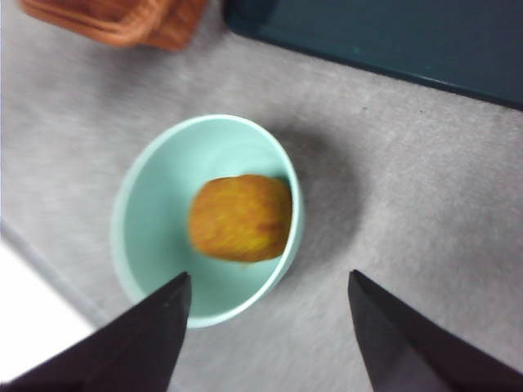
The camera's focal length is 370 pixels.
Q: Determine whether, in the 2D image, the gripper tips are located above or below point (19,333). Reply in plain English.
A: In the 2D image, the gripper tips are above point (19,333).
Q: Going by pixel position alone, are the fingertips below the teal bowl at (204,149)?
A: Yes.
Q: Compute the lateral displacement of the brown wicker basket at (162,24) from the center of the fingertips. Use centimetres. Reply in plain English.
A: That's 8.1 cm to the left.
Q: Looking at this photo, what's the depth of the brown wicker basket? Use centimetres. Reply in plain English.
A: Maybe 28.1 cm.
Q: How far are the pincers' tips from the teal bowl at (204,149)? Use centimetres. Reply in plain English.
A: Estimated at 14.9 cm.
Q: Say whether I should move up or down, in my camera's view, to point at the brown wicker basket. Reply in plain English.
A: Up.
